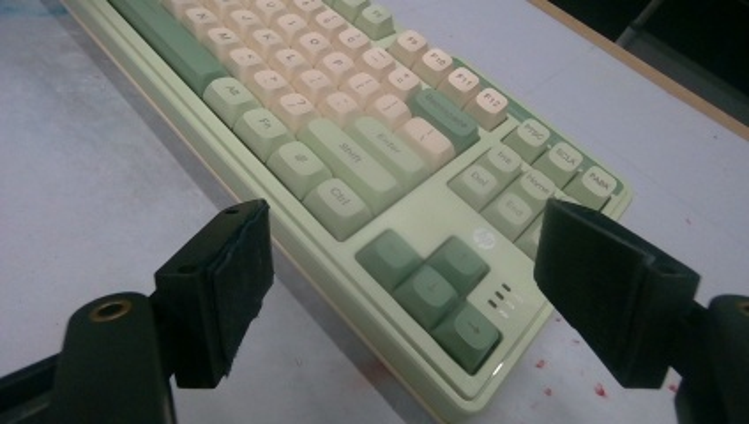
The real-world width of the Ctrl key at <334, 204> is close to 2.2 cm.
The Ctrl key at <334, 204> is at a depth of 14.6 cm.
